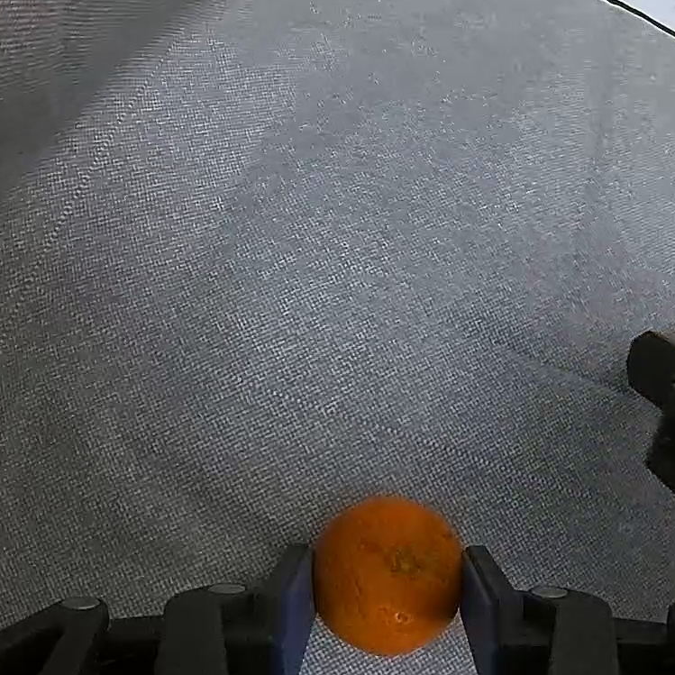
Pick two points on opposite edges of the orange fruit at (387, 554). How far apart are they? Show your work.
Physical span ≈ 3.7 cm
Opposite edges: (387, 496), (387, 655)
Span in pixels = 655 - 496 = 159 px
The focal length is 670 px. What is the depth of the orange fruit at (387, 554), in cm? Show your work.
Depth = focal length * physical span / span in pixels = 670 * 3.7 / 159 = 15.6 cm
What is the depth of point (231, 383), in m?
0.188
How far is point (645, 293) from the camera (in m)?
0.230
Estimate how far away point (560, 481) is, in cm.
20.0
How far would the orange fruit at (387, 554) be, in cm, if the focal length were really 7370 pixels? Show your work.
Depth = focal length * physical span / span in pixels = 7370 * 3.7 / 159 = 171.5 cm
